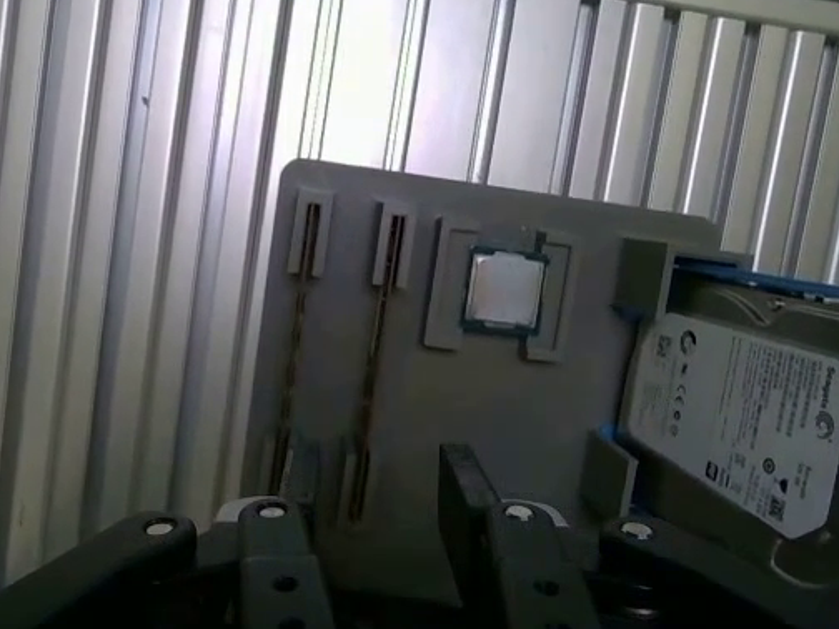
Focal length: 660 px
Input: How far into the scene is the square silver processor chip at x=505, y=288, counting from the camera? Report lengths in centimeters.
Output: ~29.0 cm.
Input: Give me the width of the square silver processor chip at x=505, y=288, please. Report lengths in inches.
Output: ~1.3 in.
